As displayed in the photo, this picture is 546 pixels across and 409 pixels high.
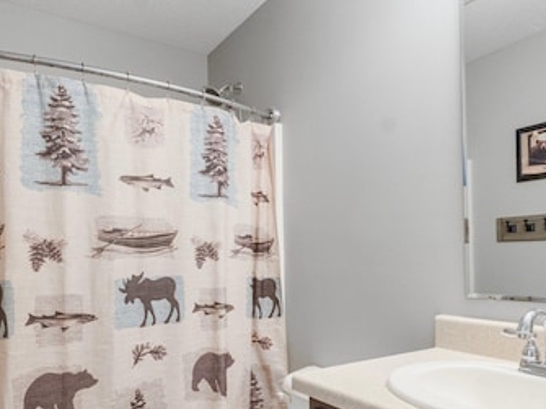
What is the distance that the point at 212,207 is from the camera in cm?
191

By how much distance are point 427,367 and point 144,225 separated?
1168mm

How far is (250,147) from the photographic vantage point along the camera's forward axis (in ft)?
6.84

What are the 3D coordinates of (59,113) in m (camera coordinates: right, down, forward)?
(-0.77, -0.32, 1.61)

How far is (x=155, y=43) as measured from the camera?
270cm

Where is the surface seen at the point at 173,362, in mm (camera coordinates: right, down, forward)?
(-410, 655, 1717)

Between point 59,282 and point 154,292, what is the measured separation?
346mm

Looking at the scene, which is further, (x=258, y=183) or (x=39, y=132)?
(x=258, y=183)

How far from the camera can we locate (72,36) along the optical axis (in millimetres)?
2458

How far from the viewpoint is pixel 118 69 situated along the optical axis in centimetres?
259

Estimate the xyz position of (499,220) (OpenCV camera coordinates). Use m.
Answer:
(0.66, 0.05, 1.27)

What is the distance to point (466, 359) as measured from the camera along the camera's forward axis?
1174mm

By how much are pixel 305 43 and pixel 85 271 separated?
4.46 feet

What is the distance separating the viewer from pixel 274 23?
89.6 inches

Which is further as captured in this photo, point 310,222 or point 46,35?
point 46,35

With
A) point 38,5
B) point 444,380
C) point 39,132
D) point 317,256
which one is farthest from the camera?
point 38,5

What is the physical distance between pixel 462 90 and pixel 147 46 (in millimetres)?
1927

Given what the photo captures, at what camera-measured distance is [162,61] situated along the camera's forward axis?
2717 mm

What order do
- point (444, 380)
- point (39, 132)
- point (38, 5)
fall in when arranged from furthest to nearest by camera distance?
point (38, 5) > point (39, 132) > point (444, 380)

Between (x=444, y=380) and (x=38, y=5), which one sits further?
(x=38, y=5)

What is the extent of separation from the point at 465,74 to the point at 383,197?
0.47m

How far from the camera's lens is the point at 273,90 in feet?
7.42

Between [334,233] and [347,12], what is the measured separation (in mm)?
880
